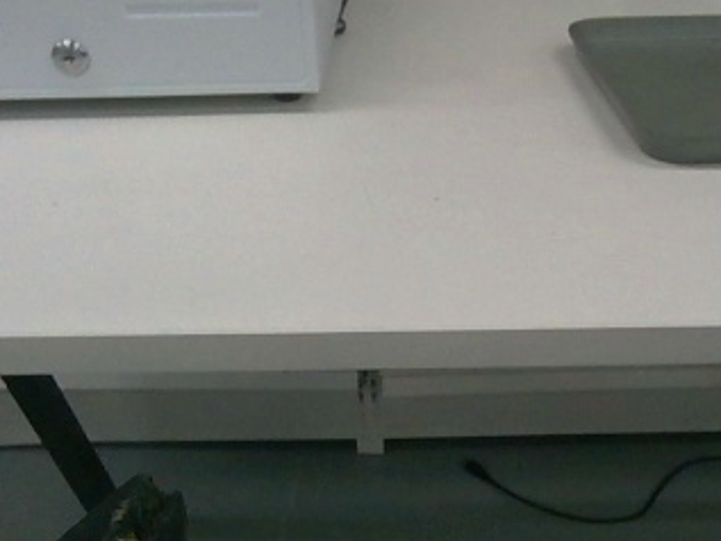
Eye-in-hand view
<question>What is the depth value of point 260,28?</question>
<answer>About 57 cm.</answer>
<question>How far into the scene is point 280,132, counting from the camera?</question>
<answer>About 57 cm.</answer>
<question>Would point 344,451 be farther from the viewpoint than point 183,278? Reply YES or NO.</question>
<answer>YES.</answer>
<question>Judging from the image, how far is point 280,132 from point 344,451?</question>
<answer>About 93 cm.</answer>
<question>What's the camera's distance to point 151,139?</question>
<answer>About 57 cm.</answer>
